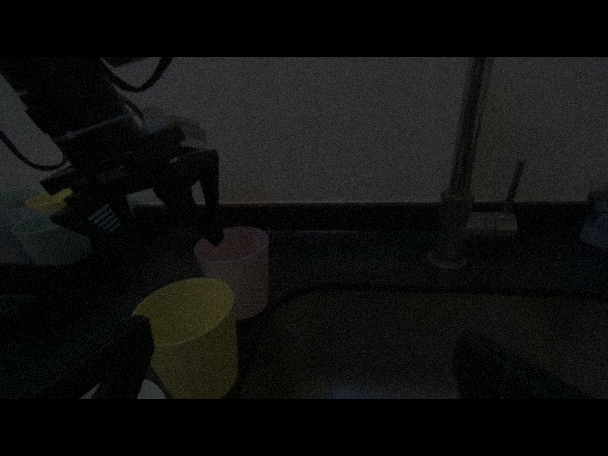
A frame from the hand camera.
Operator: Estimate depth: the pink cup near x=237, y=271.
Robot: 11.8 inches
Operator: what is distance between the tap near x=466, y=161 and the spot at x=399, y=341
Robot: 8.4 inches
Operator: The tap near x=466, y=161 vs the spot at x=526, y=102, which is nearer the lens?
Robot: the tap near x=466, y=161
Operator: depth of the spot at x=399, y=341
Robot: 13.7 inches
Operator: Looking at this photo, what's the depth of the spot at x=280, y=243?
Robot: 18.7 inches
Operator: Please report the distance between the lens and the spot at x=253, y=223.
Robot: 20.0 inches
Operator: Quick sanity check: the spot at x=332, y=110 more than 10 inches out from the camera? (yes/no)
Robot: yes
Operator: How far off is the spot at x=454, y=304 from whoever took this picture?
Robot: 14.0 inches
